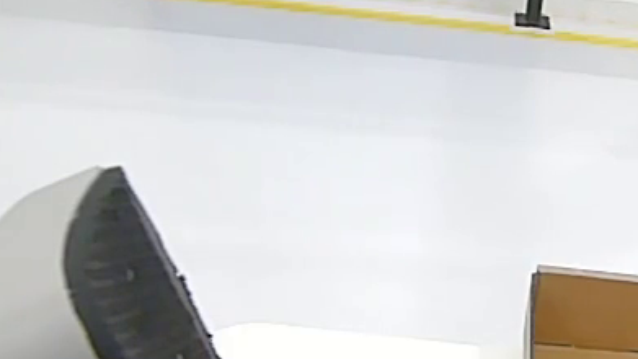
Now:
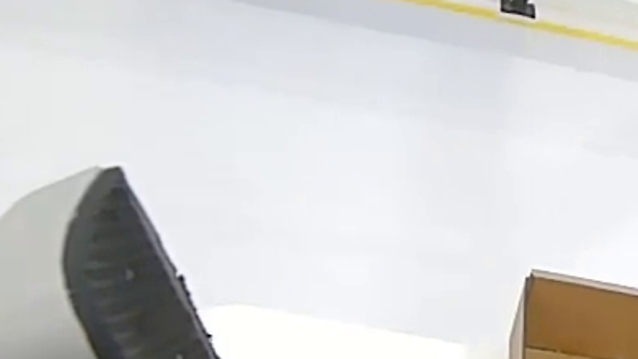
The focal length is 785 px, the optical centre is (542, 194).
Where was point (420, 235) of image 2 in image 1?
[449, 252]
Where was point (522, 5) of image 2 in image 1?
[536, 17]
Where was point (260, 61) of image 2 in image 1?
[282, 95]
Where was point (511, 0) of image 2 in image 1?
[525, 14]
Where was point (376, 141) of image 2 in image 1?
[400, 163]
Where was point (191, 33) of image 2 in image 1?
[214, 74]
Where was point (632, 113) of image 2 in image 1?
out of view
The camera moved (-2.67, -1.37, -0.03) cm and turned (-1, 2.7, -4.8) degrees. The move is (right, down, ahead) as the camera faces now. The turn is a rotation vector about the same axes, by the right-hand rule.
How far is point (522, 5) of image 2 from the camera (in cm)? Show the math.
Same point in image 1: (536, 17)
Lens distortion: small
With the camera's turn undone = (536, 17) rotated by (1, -2.7, 4.8) degrees = (514, 1)
Shift in x = 514 - 522 = -8 px, too small to triangulate
Depth ≈ 287.7 cm
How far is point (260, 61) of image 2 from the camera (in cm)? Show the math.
Same point in image 1: (282, 95)
Lens distortion: small
With the camera's turn undone = (282, 95) rotated by (1, -2.7, 4.8) degrees = (250, 56)
Shift in x = 250 - 260 = -10 px
Pixels from centre = 250 - 542 = -292 px
Depth = (focal length × move right - pixels from centre × move ahead) / shift = (785 × (-2.67) - (-292) × (-0.03)) / (-10) = (-2095.95 - 8.76) / (-10) = -2104.71 / (-10) = 210.5 cm
